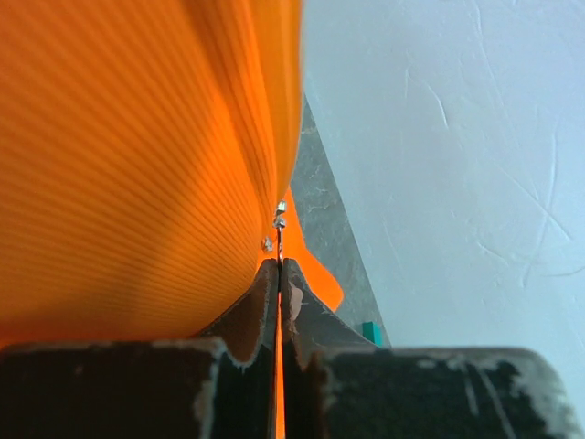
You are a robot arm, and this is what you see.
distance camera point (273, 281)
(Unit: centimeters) ~12.1 cm
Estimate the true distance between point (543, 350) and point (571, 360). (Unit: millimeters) ~32 mm
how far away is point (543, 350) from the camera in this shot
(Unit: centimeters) ~51.4 cm
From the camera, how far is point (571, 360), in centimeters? ~50.3 cm
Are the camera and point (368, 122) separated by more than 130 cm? No
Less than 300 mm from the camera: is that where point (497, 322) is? No
